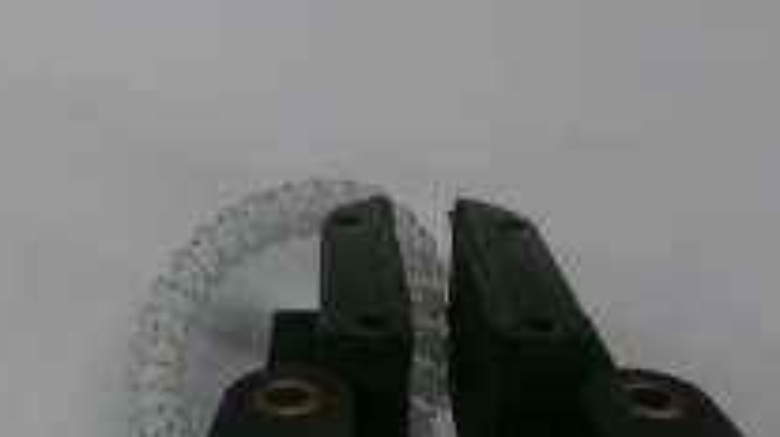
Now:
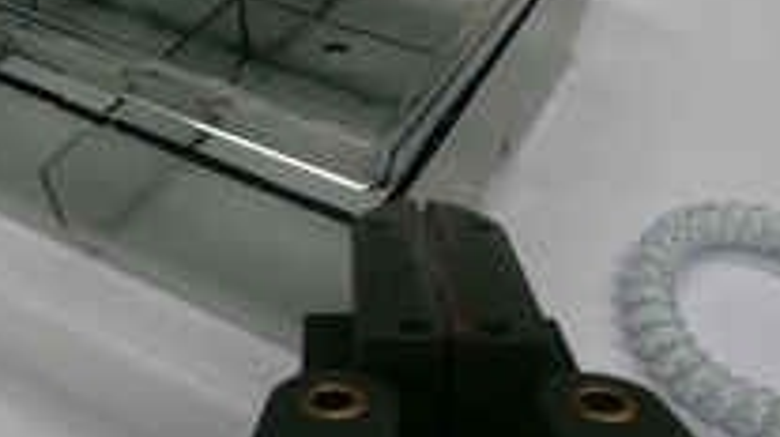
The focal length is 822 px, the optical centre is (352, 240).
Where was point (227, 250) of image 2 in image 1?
out of view
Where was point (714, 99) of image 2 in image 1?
out of view
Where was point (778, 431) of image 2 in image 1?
out of view
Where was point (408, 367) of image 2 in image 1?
on the gripper
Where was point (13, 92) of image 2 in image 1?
out of view
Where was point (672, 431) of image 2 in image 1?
on the gripper
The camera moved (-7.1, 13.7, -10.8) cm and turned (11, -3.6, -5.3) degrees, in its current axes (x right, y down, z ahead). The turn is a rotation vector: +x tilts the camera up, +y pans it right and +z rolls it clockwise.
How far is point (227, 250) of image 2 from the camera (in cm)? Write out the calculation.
In image 1: out of view, so can't triangulate
Depth ≈ 12.5 cm
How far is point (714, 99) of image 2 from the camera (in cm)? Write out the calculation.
In image 1: out of view, so can't triangulate
Depth ≈ 19.3 cm
